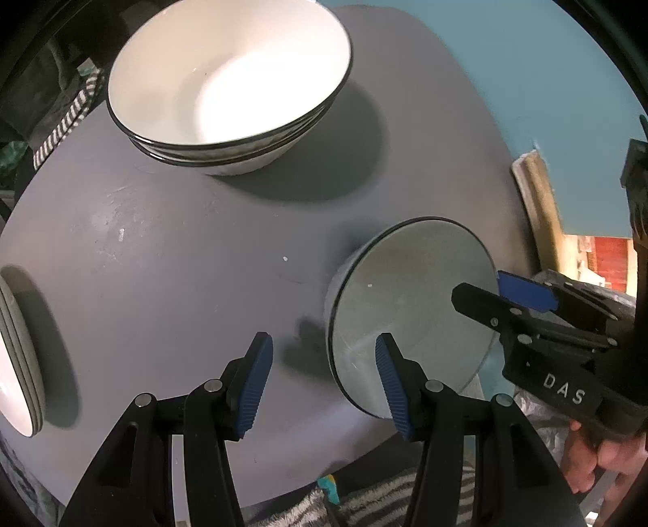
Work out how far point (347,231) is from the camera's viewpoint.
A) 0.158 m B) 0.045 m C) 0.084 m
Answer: A)
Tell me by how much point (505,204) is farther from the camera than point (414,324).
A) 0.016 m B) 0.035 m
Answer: B)
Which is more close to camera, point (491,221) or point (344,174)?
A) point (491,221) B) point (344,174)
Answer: B)
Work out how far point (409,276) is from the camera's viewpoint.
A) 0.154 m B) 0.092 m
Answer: A)
